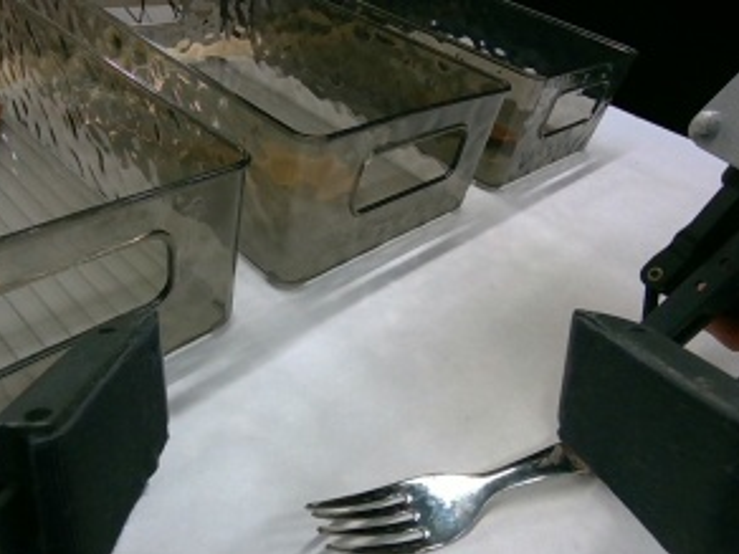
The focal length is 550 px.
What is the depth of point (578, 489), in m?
0.200
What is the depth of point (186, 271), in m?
0.193
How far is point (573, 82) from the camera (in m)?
0.346
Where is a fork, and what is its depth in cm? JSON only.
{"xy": [401, 519], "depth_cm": 17.7}
